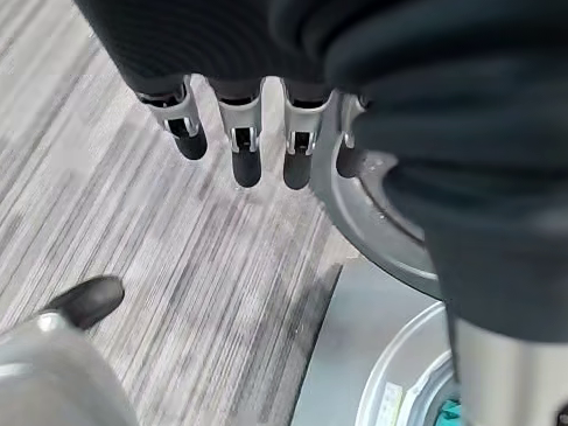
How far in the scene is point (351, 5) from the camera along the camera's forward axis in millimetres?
59

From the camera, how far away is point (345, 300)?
2.305 feet

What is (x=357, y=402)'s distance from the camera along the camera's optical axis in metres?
0.56

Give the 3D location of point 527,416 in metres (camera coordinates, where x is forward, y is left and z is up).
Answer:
(0.091, -0.062, -0.052)

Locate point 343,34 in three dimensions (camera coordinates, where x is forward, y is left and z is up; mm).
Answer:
(65, -10, 31)

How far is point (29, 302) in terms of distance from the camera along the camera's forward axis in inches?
20.44

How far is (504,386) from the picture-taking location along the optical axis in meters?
0.09

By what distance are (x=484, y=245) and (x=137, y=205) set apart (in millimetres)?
595

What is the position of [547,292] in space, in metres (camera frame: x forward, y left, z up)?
(0.067, -0.048, -0.015)

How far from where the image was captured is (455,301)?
0.266ft

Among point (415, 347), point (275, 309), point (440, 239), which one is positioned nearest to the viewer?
point (440, 239)

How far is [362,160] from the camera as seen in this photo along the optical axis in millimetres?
157

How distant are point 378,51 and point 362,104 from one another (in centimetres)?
1.8

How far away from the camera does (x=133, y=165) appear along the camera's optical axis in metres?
0.60

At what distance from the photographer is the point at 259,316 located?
0.66 meters

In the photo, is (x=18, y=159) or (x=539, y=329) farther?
(x=18, y=159)

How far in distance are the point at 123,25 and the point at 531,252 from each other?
0.297ft

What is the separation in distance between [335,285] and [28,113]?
23.80 inches

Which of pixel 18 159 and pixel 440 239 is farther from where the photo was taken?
pixel 18 159

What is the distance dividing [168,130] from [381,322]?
0.53 metres

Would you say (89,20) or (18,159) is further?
(18,159)

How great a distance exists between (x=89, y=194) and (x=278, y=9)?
0.59 meters

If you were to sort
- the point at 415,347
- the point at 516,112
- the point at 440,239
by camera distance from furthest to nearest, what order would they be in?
the point at 415,347, the point at 440,239, the point at 516,112
